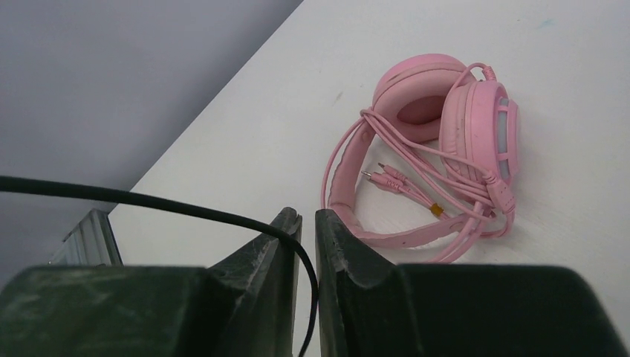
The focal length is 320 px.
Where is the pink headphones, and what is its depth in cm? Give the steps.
Pixel: (429, 88)
Edge pixels: (405, 247), (456, 59)
Apparent size = sqrt((456 - 405)**2 + (247 - 59)**2) = 195 px
Real size ~ 17.8 cm
Depth = focal length * real size / apparent size = 320 * 17.8 / 195 = 29.2 cm
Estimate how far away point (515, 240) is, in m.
0.281
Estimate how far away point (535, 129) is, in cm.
31.7
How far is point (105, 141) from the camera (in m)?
0.601
